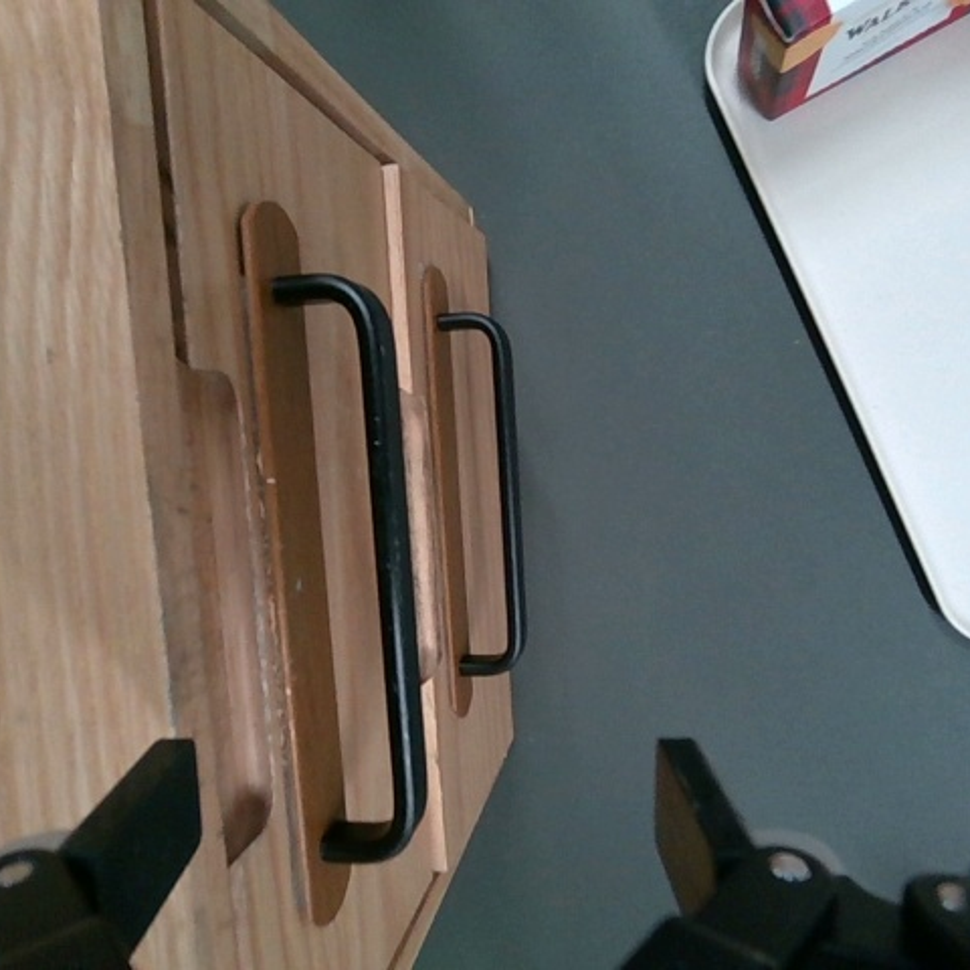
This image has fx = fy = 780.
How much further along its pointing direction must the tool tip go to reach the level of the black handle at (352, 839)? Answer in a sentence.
The along-axis distance from the fingertips to the black handle at (352, 839) works out to 6.4 cm.
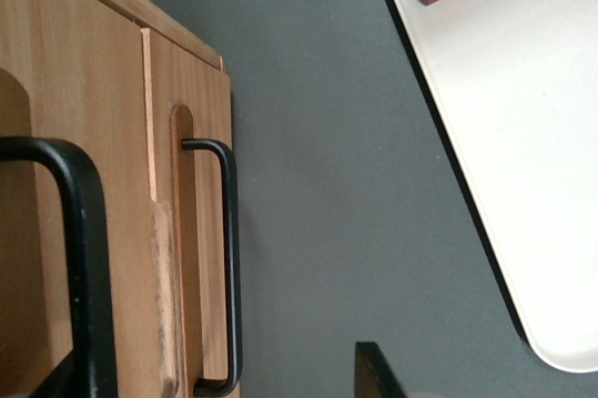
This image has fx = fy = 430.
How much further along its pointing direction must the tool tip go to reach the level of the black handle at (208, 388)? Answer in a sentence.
The along-axis distance from the fingertips to the black handle at (208, 388) works out to 11.4 cm.
